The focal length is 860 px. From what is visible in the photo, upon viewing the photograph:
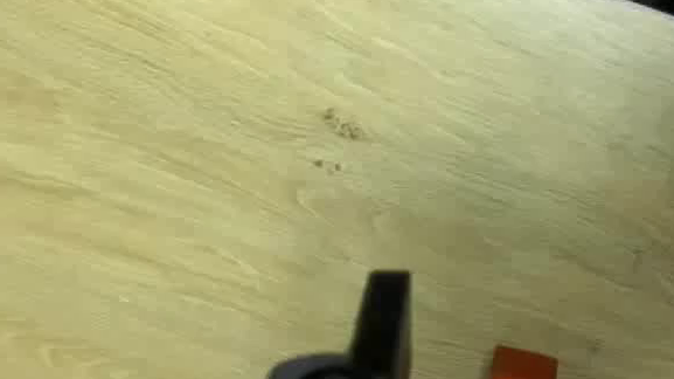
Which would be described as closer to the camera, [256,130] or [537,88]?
[537,88]

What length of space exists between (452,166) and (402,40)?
0.078 metres

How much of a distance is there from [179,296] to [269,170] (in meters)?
0.108

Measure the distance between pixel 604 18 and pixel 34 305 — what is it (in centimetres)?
41.2

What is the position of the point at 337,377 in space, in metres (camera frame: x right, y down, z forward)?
(0.000, 0.027, 0.122)

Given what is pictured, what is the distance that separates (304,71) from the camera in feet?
1.684

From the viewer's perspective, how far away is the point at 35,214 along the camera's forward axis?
1.925ft

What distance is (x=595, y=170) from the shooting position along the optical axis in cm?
47.7

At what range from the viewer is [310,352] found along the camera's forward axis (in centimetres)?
55.4

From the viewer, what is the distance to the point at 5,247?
60.0 centimetres

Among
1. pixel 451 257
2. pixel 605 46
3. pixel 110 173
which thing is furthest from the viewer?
pixel 110 173

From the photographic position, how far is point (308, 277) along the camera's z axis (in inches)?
21.35

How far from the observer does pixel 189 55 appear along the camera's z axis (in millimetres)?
531

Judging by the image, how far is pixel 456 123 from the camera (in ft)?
1.621

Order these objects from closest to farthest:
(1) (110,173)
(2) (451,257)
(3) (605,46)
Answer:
(3) (605,46), (2) (451,257), (1) (110,173)

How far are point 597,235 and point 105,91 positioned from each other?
31.0 centimetres

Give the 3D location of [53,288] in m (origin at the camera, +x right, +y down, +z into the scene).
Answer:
(-0.185, 0.066, 0.597)

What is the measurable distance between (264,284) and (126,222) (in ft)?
0.317

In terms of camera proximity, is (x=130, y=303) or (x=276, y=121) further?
(x=130, y=303)

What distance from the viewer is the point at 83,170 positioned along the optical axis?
1.868ft

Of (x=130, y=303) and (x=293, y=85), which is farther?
(x=130, y=303)

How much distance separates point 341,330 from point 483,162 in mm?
143

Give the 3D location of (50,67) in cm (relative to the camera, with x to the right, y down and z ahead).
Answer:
(-17.2, -7.4, 55.9)
